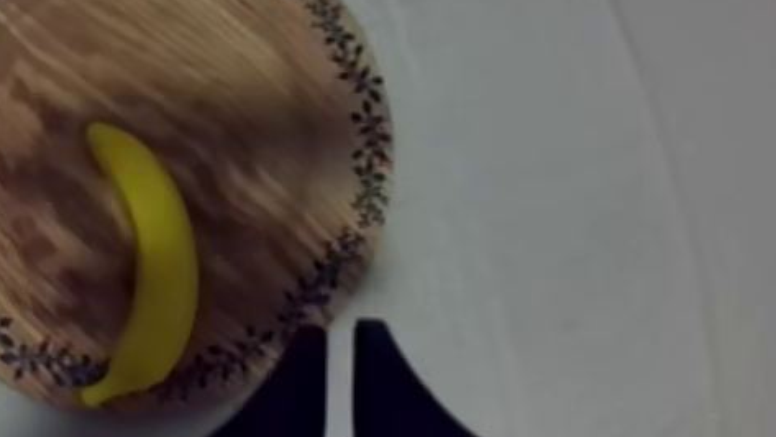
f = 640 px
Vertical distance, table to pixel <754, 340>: 1.6 inches
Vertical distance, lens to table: 13.9 inches
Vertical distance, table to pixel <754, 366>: 1.5 inches
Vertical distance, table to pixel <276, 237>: 0.0 inches
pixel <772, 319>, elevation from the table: 2.3 inches
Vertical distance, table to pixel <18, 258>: 0.0 inches
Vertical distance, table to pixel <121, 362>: 0.9 inches
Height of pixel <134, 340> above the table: 1.1 inches
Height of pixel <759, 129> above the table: 2.6 inches
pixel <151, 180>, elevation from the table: 1.2 inches
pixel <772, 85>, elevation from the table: 3.2 inches
